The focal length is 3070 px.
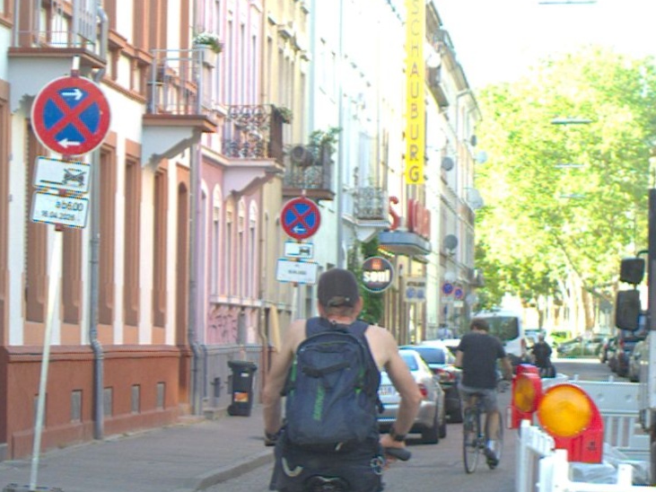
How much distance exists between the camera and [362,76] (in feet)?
261

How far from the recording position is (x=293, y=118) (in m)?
60.4

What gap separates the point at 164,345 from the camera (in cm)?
4291

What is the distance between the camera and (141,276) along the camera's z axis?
1626 inches

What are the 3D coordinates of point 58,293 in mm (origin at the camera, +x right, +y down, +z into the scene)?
(-3128, 544, 35635)

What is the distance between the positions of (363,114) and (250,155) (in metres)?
25.9

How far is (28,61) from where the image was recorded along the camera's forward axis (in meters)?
32.8

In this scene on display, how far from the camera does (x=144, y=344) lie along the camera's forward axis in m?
40.9

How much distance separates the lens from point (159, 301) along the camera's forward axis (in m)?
43.5

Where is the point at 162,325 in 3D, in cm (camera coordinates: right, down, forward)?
(-234, 112, 4349)

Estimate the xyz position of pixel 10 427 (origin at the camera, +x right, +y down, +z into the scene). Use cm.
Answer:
(-335, 190, 3229)

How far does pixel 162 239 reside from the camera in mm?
43579

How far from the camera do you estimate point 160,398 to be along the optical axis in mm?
42648

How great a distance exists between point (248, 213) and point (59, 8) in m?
19.1
